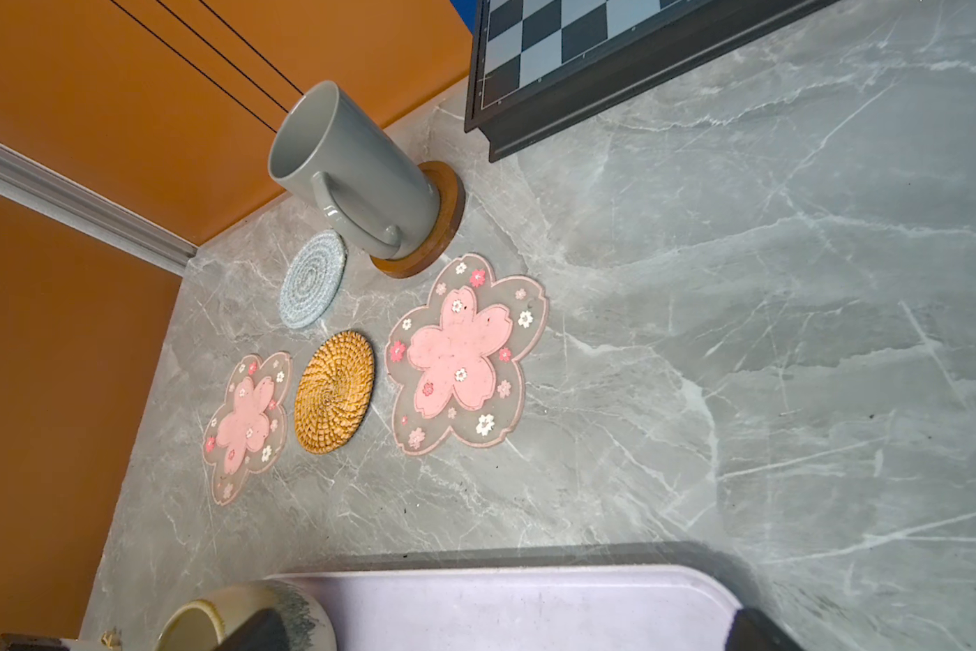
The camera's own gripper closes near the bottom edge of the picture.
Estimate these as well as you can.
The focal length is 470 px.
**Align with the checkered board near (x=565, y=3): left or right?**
right

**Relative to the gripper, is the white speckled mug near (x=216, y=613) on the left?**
yes

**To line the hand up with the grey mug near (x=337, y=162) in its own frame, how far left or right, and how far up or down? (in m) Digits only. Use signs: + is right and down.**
-0.123, -0.060

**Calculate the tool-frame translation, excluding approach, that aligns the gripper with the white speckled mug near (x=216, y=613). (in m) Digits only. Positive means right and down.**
-0.171, 0.155

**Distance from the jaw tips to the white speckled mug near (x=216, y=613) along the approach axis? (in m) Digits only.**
0.121

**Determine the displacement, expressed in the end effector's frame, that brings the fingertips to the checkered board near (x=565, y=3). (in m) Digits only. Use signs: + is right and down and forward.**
0.042, -0.160, 0.378

